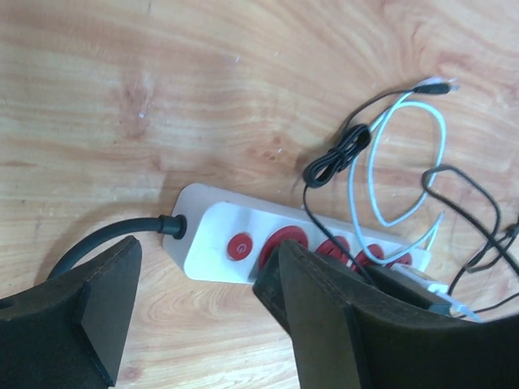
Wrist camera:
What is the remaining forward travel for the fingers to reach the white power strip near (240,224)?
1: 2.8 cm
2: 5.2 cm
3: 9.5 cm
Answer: 1
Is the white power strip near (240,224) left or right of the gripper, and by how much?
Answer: 1.5 cm right
